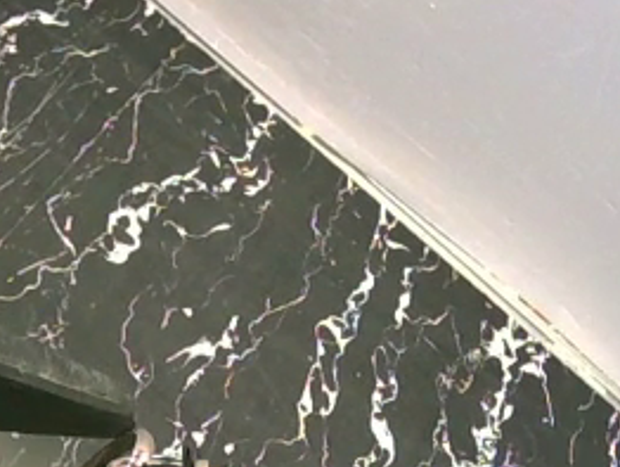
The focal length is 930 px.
Question: What distance separates the spot at pixel x=230, y=74 from the camera? Report lengths in cm. Just the number.
Answer: 70.7

Question: Which has the lower depth value, the spot at pixel x=185, y=437 or the spot at pixel x=571, y=74?
Answer: spot at pixel x=185, y=437

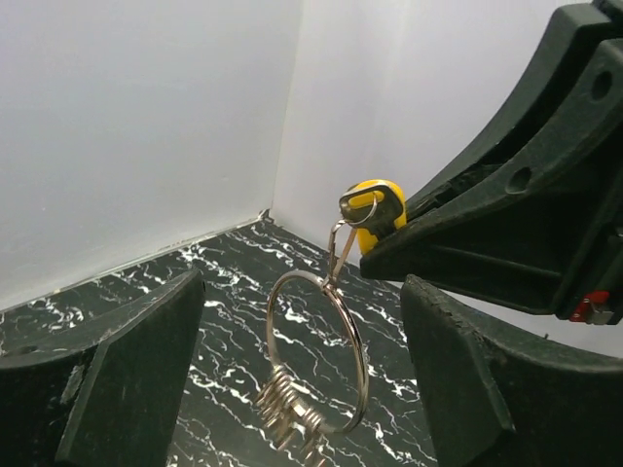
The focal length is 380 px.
Question: What distance separates the spot at pixel x=77, y=270 from the camera? Report lengths in cm. Just the number.
Answer: 63.9

Question: Which has the lower depth value, the spot at pixel x=380, y=374 or the spot at pixel x=504, y=143?
Answer: spot at pixel x=504, y=143

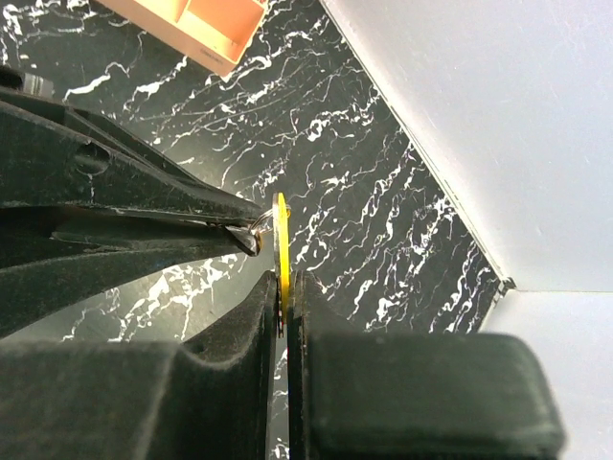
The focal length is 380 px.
Question: What distance separates the spot at pixel x=58, y=295 from the camera? Report lengths in cm. Just the number.
Answer: 10.0

Question: Which has the lower depth value, the spot at pixel x=269, y=74 or the spot at pixel x=544, y=293?
Answer: spot at pixel x=269, y=74

